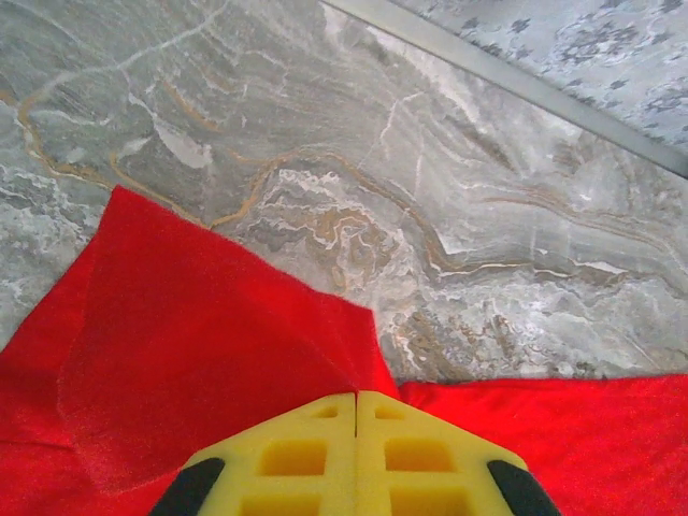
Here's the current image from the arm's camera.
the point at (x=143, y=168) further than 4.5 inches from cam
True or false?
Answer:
True
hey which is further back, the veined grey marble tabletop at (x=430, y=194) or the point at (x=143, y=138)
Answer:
Farther: the veined grey marble tabletop at (x=430, y=194)
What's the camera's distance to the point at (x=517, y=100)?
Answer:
The depth is 11.9 inches.
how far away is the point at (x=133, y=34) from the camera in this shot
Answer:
Maybe 7.3 inches.
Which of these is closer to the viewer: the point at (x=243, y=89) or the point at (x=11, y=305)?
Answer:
It's the point at (x=11, y=305).
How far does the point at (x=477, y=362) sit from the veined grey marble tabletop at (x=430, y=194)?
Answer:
About 4.3 inches apart.
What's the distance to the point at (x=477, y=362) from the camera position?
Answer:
Somewhere near 10.4 inches.
